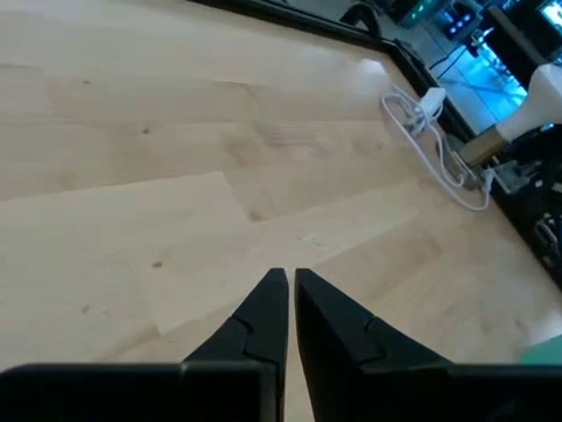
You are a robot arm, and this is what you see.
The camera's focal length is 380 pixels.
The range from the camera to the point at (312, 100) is 43.6 cm.
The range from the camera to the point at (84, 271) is 18.4 cm.
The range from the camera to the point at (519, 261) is 57.4 cm.
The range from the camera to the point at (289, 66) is 44.7 cm.
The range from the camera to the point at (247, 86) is 36.9 cm.
